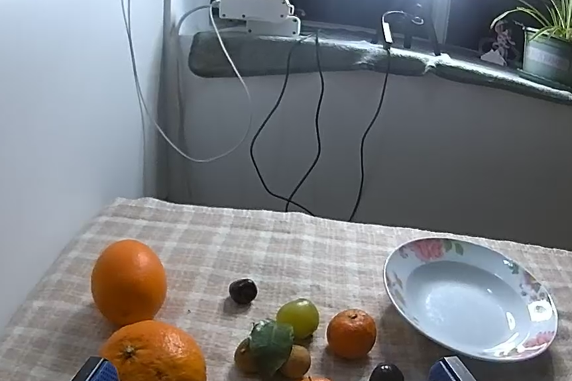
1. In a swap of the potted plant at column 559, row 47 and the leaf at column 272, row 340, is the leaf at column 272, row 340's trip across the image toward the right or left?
right
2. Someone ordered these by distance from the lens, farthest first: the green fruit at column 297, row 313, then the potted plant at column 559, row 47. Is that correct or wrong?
wrong
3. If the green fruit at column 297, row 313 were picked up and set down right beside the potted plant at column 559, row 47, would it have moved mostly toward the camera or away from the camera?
away from the camera
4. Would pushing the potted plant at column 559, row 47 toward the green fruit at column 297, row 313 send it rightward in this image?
no
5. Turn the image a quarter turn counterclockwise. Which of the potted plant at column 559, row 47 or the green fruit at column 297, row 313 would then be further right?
the green fruit
